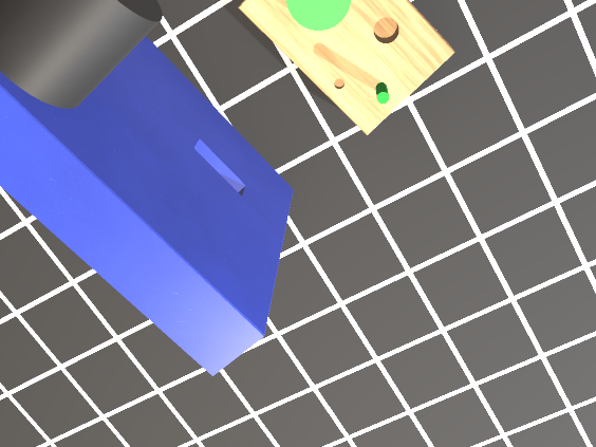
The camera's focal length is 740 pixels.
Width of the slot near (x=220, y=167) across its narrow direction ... 14 mm
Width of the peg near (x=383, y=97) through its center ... 5 mm
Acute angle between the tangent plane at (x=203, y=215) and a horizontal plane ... 90°
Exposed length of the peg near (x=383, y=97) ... 19 mm
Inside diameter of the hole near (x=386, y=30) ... 11 mm
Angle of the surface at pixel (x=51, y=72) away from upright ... 62°
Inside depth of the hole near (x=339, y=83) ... 4 mm
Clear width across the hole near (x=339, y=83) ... 5 mm
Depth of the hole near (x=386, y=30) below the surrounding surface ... 16 mm
